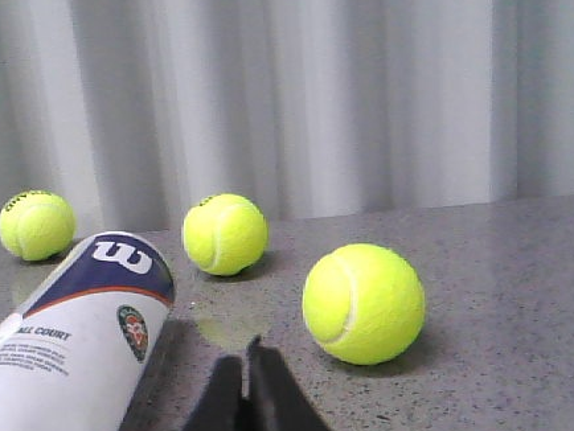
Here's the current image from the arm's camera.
<question>Is pixel (87, 296) more distant from the camera than 0.5 m? Return JSON.</question>
<answer>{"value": false}</answer>
<question>For this image, determine the depth of pixel (515, 238). Measure in meters. Return JSON.</question>
<answer>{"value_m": 0.545}</answer>
<question>Which object, pixel (271, 388) or pixel (337, 37), has more distance to the camera? Return JSON.</question>
<answer>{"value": "pixel (337, 37)"}</answer>
<question>From the camera's point of view, is pixel (475, 81) more than 0.3 m away? Return JSON.</question>
<answer>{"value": true}</answer>
<question>What's the depth of pixel (224, 405) in this frame? Measure in meters. Return JSON.</question>
<answer>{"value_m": 0.093}</answer>
<question>Estimate the real-world distance between pixel (87, 296) and pixel (271, 388). Measure in meters. Return JSON.</question>
<answer>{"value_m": 0.230}</answer>
